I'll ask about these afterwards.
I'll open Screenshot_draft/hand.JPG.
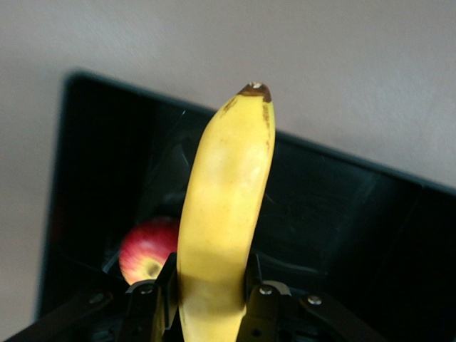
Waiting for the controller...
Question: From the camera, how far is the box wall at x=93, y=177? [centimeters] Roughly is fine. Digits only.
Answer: 24

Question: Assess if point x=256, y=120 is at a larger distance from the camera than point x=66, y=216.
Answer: no

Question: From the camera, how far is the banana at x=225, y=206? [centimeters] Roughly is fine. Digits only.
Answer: 12

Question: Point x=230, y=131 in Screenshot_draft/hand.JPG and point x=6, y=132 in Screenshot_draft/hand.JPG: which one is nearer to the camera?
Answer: point x=230, y=131 in Screenshot_draft/hand.JPG

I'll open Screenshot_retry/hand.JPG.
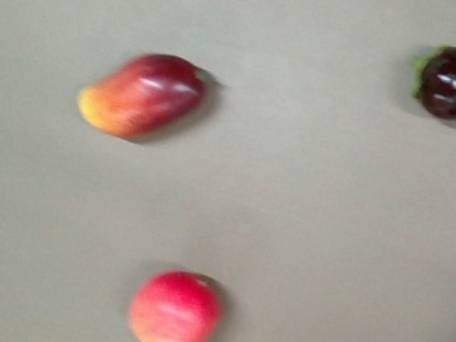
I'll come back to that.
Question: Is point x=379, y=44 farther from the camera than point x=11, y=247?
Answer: no

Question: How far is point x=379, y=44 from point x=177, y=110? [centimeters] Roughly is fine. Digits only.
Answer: 20

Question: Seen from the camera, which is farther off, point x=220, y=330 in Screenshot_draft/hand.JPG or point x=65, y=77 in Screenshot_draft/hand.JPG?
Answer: point x=65, y=77 in Screenshot_draft/hand.JPG

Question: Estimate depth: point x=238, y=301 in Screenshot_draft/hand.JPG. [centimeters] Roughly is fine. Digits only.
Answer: 14

